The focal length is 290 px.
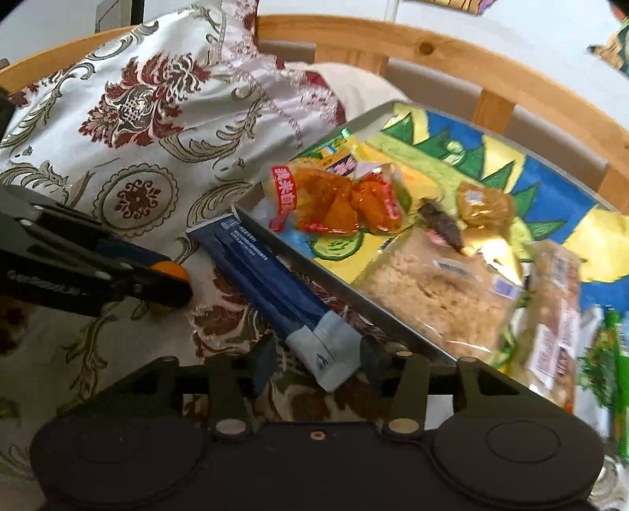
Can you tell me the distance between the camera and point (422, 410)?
0.199 feet

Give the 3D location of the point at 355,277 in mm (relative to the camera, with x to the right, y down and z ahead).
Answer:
(27, 5, 210)

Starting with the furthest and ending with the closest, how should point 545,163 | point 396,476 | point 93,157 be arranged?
point 93,157 → point 545,163 → point 396,476

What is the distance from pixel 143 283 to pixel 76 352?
7.7cm

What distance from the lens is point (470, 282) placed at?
0.18 meters

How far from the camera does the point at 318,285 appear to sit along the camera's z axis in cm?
19.2

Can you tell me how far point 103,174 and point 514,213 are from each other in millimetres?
375

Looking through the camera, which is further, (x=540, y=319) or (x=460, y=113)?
(x=460, y=113)

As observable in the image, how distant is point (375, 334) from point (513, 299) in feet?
0.32

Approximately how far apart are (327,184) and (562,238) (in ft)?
0.76

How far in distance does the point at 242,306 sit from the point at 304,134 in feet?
0.72

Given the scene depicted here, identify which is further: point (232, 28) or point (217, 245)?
point (232, 28)

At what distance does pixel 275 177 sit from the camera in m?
0.19

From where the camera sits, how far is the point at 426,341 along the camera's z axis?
0.14 metres

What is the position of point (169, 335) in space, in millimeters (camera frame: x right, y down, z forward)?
(-92, 40, 165)

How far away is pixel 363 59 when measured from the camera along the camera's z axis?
0.33 metres

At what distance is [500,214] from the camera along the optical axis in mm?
219

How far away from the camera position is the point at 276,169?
19.0 centimetres

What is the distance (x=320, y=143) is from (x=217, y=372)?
0.771 ft

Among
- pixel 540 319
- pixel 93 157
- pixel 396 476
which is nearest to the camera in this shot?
pixel 396 476

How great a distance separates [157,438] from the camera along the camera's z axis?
0.05 m

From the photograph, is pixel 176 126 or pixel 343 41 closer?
pixel 176 126

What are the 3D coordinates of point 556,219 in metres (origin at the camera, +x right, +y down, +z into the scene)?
(0.240, -0.052, 0.221)
